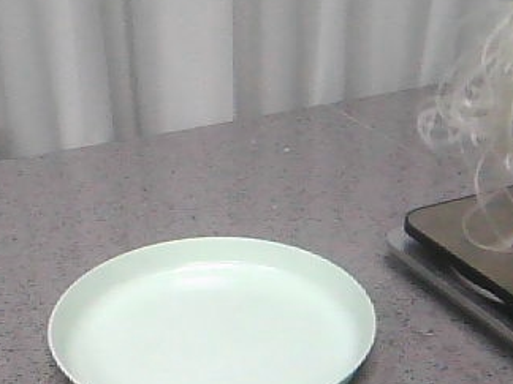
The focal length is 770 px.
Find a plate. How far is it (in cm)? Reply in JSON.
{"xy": [201, 334], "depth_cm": 45.4}
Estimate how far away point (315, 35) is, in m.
0.784
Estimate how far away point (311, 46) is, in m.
0.793
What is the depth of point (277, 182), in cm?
64.5
